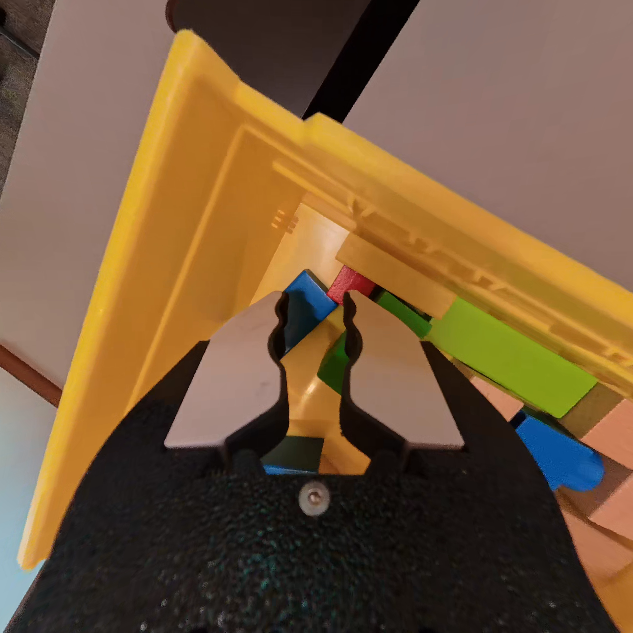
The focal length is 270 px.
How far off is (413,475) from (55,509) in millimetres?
148

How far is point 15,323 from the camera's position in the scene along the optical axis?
215mm

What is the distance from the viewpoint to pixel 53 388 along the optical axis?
9.00 inches

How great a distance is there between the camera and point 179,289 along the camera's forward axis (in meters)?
0.101

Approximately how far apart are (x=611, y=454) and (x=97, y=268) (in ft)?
1.077

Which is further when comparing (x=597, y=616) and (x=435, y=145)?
(x=435, y=145)

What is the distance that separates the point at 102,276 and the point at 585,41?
221mm

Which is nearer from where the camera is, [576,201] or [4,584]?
[576,201]

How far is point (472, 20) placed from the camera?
12.6cm

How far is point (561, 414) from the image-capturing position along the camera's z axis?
145 mm

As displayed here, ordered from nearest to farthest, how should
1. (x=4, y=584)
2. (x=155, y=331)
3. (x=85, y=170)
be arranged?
(x=155, y=331) → (x=85, y=170) → (x=4, y=584)

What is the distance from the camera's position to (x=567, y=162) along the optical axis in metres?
0.133

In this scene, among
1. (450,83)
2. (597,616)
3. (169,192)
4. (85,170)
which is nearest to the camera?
(597,616)

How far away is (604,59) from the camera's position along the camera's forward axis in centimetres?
12.2

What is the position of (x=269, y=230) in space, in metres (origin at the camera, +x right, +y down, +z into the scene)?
(-0.025, -0.045, 0.140)

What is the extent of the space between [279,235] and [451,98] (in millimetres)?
112

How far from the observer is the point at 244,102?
0.066m

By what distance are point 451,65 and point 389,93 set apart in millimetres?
31

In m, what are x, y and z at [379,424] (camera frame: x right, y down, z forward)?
(0.015, 0.027, 0.065)

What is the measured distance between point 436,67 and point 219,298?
0.159 m

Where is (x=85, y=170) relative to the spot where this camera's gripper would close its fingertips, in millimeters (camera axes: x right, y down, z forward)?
(-152, -85, 32)

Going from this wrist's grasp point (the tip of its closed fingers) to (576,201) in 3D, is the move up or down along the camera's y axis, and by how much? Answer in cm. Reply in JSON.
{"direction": "up", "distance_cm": 4.8}

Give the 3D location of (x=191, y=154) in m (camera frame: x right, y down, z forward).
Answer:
(-0.034, -0.044, 0.072)

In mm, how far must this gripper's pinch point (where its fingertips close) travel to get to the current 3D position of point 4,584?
508

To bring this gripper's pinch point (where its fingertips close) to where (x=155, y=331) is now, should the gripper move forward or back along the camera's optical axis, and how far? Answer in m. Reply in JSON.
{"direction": "back", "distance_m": 0.038}

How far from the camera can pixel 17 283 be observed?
8.06 inches
